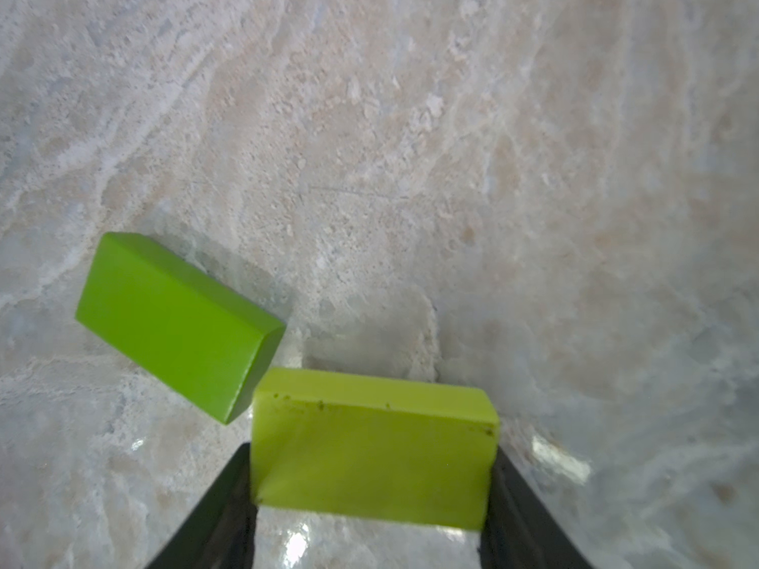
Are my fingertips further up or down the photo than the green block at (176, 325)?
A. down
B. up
A
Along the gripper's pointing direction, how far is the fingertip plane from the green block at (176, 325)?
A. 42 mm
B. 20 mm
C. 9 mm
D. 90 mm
B
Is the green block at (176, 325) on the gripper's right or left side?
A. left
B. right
A
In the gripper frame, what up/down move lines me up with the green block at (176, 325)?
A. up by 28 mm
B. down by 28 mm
A
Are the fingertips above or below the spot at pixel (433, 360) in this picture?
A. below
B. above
A
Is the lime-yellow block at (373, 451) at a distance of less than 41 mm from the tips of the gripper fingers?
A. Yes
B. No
A
